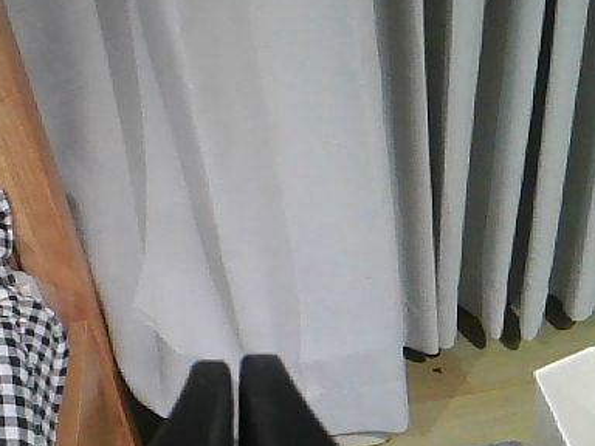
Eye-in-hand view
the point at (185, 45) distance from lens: 83.8 cm
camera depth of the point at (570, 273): 136.5 cm
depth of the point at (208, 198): 93.0 cm
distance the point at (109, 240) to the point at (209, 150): 19.3 cm
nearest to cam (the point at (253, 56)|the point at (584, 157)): the point at (253, 56)
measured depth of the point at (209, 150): 90.4 cm
